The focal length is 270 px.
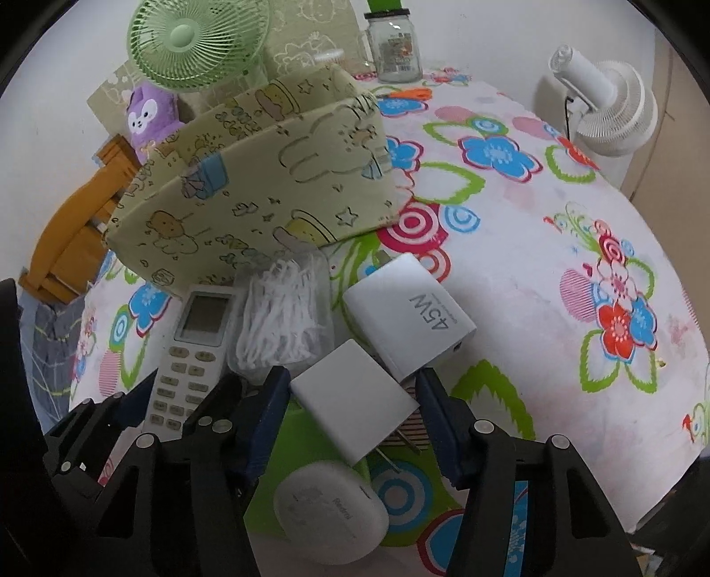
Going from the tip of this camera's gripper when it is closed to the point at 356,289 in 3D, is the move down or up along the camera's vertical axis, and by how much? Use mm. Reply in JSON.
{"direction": "up", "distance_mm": 44}

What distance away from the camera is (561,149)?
19.4 cm

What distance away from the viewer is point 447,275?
0.526 feet

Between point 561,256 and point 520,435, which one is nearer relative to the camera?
point 520,435

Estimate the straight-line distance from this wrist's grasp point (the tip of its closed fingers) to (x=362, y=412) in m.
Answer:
0.026

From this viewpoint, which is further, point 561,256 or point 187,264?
point 187,264

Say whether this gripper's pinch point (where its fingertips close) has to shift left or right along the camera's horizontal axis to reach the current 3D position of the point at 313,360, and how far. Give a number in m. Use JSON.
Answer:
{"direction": "left", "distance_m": 0.022}

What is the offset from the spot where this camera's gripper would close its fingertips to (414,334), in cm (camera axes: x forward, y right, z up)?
(-1.0, 2.6, 2.3)

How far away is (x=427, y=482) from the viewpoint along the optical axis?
0.111 meters

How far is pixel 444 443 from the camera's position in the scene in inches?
2.97

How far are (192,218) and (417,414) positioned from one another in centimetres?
16.6

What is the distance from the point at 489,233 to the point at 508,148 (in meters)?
0.127

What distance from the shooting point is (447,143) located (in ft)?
0.735

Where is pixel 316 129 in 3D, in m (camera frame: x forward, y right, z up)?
(0.112, -0.018, 0.085)

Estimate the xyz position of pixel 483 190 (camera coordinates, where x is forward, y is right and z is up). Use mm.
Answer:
(186, 104, 90)

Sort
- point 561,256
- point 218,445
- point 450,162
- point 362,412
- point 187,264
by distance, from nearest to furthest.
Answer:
point 218,445
point 362,412
point 561,256
point 187,264
point 450,162

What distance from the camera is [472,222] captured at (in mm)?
173

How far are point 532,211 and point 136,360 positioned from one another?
0.365 m

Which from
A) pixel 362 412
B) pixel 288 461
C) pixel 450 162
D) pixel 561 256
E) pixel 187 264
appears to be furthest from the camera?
pixel 450 162

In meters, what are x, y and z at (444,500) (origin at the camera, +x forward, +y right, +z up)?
(0.104, 0.045, -0.097)

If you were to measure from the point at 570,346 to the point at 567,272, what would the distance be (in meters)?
0.052

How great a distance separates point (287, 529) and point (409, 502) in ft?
0.199

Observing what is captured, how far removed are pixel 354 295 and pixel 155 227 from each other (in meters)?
0.127

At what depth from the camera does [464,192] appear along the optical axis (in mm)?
188

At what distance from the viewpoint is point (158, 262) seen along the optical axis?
0.157 meters

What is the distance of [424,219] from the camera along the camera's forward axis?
7.28 inches

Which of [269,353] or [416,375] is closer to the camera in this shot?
[416,375]
